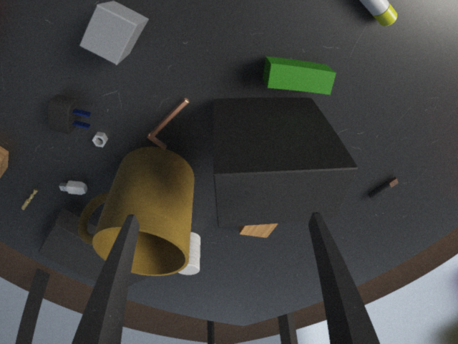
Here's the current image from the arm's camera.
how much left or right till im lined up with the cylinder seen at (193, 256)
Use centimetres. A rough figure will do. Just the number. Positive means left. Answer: 4
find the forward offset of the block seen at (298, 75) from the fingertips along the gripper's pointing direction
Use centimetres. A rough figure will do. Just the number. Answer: 10
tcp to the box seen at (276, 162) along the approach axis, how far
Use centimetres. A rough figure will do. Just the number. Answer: 4
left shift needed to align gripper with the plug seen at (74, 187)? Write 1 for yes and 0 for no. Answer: 1
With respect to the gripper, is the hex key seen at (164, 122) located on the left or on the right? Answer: left
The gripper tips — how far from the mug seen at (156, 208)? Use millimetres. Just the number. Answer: 85
